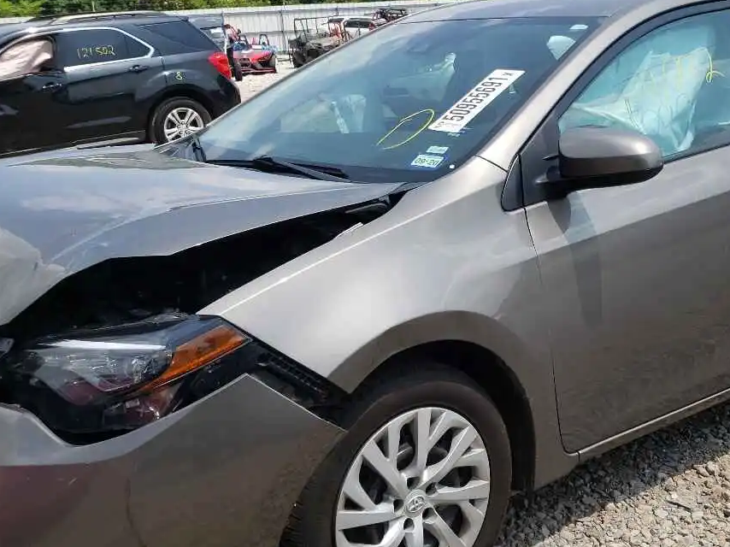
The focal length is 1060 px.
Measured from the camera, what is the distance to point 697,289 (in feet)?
10.7

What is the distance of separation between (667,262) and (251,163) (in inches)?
53.7

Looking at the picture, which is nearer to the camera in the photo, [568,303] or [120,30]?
[568,303]

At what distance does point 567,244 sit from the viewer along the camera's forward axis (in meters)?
2.99

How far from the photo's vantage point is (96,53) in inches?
480

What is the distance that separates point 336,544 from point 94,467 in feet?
2.04

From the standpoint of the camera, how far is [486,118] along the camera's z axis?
312 centimetres

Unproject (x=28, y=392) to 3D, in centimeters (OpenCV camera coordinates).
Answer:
(-76, 27, 251)

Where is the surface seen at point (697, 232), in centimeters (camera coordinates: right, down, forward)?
(105, -13, 325)

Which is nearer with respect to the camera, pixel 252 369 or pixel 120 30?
pixel 252 369

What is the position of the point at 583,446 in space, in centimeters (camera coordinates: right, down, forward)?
(66, 52, 314)

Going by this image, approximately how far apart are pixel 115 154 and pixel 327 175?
106 cm

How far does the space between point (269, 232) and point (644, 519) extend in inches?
63.3

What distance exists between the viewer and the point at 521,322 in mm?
2879

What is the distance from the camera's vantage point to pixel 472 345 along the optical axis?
283cm

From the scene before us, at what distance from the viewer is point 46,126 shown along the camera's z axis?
39.4 ft

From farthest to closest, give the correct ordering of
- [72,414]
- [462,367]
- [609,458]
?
[609,458] > [462,367] > [72,414]

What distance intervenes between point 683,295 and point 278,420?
1424mm

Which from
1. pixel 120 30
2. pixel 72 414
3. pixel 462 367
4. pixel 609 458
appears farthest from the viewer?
pixel 120 30

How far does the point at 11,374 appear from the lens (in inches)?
101

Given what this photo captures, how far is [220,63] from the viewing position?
13.0 m

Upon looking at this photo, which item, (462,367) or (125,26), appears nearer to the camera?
(462,367)

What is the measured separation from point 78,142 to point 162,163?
888cm
